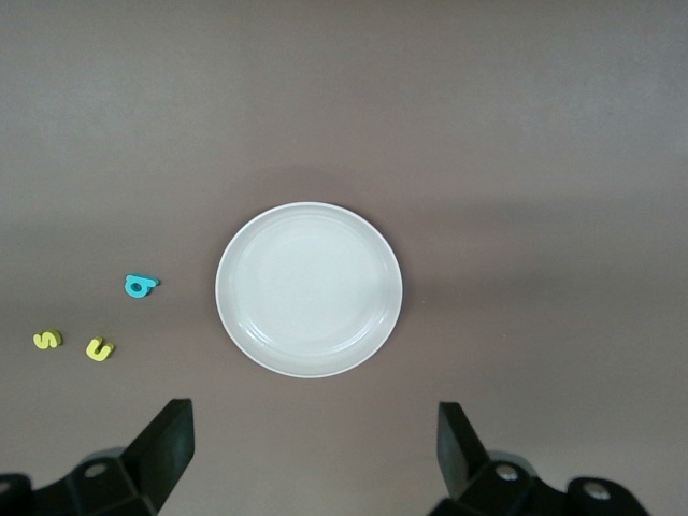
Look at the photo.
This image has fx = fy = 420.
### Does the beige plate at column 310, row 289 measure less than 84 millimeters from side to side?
No

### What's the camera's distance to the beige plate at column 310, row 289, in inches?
18.3

